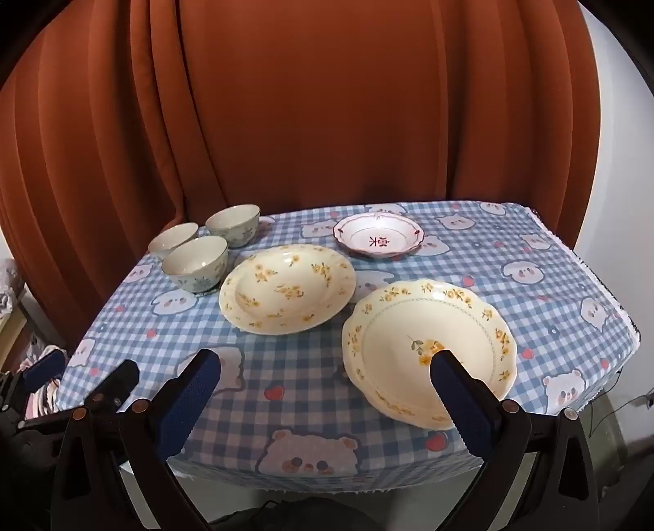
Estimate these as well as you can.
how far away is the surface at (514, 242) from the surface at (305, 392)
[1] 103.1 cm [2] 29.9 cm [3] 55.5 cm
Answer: [3] 55.5 cm
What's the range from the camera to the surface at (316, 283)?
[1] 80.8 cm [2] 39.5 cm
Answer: [2] 39.5 cm
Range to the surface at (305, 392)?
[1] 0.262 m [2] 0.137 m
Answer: [1] 0.262 m
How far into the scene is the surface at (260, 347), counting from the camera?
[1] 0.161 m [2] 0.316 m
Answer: [2] 0.316 m
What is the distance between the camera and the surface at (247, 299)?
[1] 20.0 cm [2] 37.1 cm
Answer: [2] 37.1 cm
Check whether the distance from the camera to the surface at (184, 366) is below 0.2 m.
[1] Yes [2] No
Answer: [2] No
